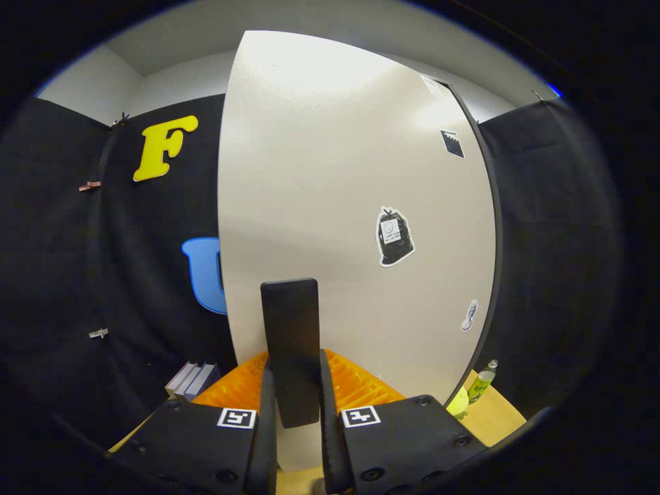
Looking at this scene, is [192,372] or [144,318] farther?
[144,318]

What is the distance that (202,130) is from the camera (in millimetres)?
604

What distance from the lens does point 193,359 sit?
23.90 inches

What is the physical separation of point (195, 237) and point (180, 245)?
0.203ft

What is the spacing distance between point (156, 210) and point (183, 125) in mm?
382

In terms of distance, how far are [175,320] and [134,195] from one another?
1.760 ft

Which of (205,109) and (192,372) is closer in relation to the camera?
(192,372)

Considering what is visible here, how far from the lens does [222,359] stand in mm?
636

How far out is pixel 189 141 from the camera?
23.45 inches

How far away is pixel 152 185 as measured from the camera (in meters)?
0.573

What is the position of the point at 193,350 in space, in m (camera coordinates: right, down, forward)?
(-0.471, 0.422, 0.609)

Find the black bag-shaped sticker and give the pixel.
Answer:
(394, 236)

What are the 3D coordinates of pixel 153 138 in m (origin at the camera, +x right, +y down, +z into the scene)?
(-0.636, -0.491, 0.552)

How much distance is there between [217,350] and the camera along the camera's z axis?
63.3 cm

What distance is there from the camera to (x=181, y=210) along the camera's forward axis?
0.608 metres

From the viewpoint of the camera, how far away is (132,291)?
0.550m

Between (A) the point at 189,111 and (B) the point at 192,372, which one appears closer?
(B) the point at 192,372

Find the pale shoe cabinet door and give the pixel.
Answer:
[349,206]

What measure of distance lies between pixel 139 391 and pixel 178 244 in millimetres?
812

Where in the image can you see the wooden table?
(493, 416)

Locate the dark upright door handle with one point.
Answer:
(290, 344)
